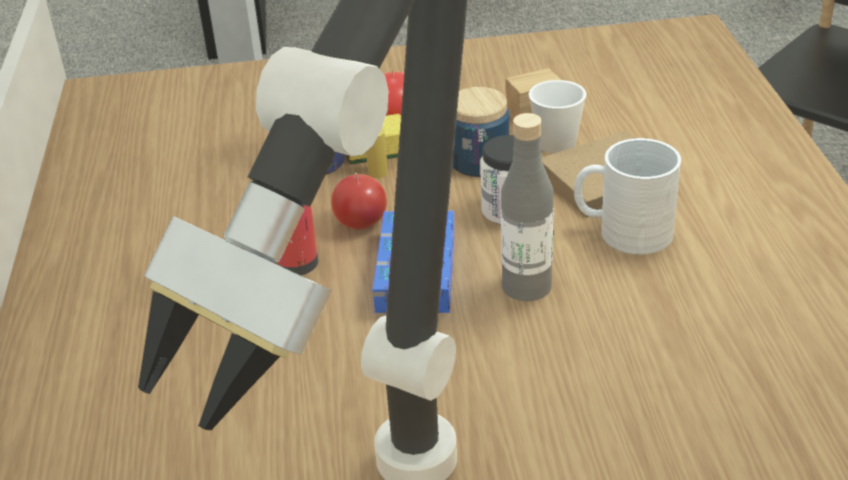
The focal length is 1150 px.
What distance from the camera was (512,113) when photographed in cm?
170.7

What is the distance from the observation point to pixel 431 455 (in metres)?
1.131

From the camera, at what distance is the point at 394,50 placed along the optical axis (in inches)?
75.36

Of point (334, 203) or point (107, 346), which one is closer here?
point (107, 346)

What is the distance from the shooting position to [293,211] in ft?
2.546

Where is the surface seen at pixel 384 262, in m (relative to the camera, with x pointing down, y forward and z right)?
(0.027, 1.385, -0.048)

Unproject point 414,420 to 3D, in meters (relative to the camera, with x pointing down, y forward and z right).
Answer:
(0.173, 1.105, -0.009)

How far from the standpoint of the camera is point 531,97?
1601 millimetres

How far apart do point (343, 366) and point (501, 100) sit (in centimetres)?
46.8

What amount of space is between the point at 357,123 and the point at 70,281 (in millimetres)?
791

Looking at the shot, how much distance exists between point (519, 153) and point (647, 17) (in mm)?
2870

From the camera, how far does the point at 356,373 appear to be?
4.209 feet

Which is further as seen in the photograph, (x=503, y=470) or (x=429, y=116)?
(x=503, y=470)

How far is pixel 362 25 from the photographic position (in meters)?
0.801

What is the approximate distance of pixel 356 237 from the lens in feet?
4.894

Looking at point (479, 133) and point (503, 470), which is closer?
point (503, 470)

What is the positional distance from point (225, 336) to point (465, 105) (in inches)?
18.17
